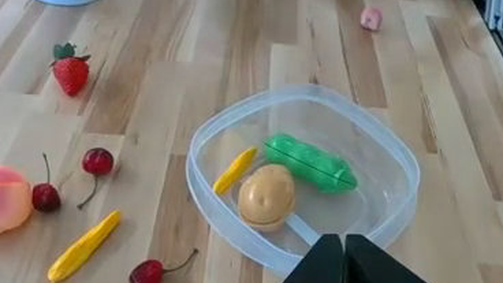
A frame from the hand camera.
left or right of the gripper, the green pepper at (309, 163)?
Left

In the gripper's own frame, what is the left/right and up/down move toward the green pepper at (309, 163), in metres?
0.011 m to the left, 0.063 m down

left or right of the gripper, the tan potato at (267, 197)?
Left

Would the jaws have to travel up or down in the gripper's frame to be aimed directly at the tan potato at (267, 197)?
Down

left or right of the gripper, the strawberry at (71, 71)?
Left

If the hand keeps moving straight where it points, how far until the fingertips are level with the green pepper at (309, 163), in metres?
~0.274 m

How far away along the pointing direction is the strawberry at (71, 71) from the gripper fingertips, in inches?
~13.2 in

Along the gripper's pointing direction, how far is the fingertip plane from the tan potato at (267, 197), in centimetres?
~22.7 cm

